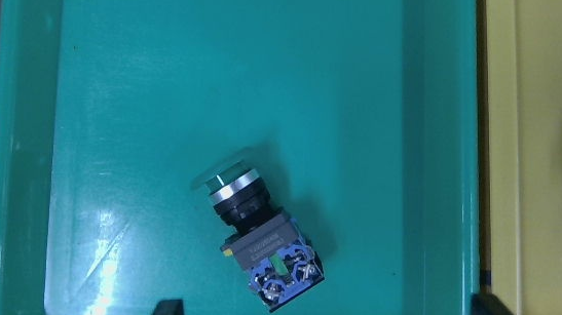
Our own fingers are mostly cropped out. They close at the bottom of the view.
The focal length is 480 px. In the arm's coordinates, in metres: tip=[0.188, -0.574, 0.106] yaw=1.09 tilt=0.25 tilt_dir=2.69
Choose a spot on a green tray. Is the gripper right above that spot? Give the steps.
Green tray: pixel (187, 29)
Where the gripper would land: (315, 274)
Offset right in the picture ≈ -0.069 m
Offset up in the picture ≈ 0.136 m
Picture right, in the arm's axes = (cos(yaw), sin(yaw)) = (cos(1.09), sin(1.09)) = (0.462, 0.887)
Picture up, in the arm's axes = (-sin(yaw), cos(yaw)) = (-0.887, 0.462)
Move = offset right · picture right + offset up · picture up = -0.069 · (0.462, 0.887) + 0.136 · (-0.887, 0.462) = (-0.153, 0.002) m
New position = tip + move = (0.188, -0.574) + (-0.153, 0.002) = (0.035, -0.572) m
Distance to move = √((-0.153)² + 0.002²) = 0.153 m
Lined up (within 0.02 m)? 0.153 ≥ 0.02, so no
